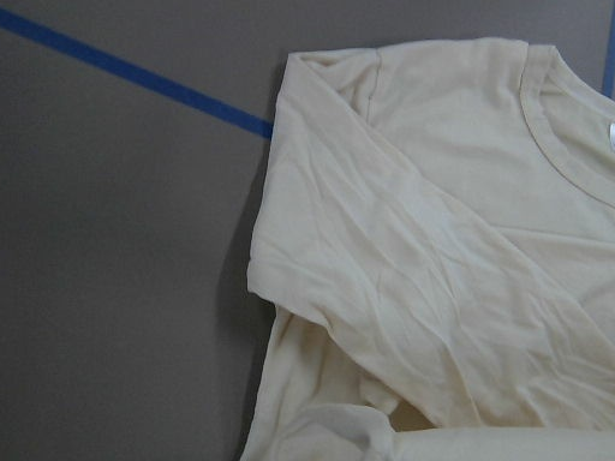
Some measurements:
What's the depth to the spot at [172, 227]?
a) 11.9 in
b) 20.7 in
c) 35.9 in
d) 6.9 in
a
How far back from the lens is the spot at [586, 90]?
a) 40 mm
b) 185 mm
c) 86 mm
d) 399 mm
d
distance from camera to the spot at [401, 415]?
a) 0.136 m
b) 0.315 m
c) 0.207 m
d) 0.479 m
b
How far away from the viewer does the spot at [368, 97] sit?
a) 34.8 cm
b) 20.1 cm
a
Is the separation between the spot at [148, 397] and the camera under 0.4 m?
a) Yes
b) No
a
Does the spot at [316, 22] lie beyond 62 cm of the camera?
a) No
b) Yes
a
